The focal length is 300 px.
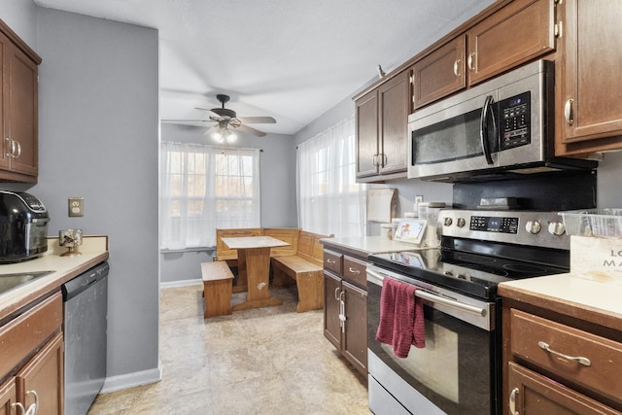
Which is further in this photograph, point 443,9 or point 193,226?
point 193,226

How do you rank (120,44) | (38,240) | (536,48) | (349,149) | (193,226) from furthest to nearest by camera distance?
1. (193,226)
2. (349,149)
3. (120,44)
4. (38,240)
5. (536,48)

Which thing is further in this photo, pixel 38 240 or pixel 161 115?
pixel 161 115

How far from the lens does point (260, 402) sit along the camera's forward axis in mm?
1866

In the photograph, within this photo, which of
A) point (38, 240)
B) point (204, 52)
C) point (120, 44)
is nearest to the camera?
point (38, 240)

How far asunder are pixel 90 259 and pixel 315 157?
3.16 metres

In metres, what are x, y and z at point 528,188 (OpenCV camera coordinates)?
(1.13, -0.10, 1.57)

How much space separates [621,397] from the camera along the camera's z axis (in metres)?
0.74

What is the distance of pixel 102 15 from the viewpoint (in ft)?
6.49

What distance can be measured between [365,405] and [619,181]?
173 cm

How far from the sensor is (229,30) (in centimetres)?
218

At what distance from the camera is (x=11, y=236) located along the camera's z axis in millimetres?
1537

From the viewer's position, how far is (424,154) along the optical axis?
6.04 ft

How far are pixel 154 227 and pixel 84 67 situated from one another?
1144mm

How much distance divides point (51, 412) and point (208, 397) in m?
0.87

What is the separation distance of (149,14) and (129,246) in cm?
155

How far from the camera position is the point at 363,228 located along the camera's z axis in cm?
320

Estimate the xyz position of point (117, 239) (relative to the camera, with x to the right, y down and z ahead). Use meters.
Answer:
(-1.33, 0.22, 2.06)

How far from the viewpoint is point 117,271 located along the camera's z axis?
81.0 inches

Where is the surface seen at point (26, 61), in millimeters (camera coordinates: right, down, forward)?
(-1668, -856, 1765)

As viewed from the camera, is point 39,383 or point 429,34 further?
point 429,34

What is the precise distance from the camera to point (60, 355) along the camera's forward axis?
4.36ft

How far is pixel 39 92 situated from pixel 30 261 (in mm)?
1081
